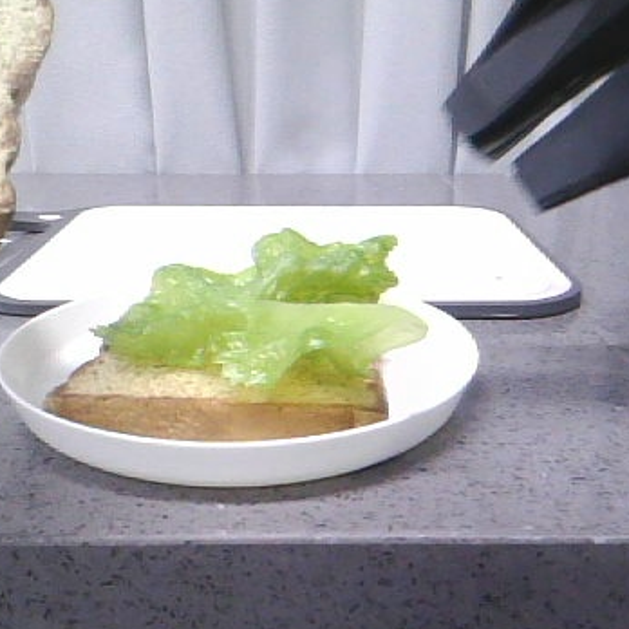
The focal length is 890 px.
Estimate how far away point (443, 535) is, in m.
0.260
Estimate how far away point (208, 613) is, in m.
0.268
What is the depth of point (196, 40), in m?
0.790
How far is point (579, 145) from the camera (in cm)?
34.7
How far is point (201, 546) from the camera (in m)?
0.260
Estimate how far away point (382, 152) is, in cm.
83.7
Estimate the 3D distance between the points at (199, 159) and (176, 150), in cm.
2.3
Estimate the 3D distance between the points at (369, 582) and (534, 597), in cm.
5.0
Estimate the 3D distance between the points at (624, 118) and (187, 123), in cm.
55.7
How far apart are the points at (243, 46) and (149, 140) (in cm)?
12.7
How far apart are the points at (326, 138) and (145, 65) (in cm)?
17.9
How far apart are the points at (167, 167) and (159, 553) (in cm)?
65.0
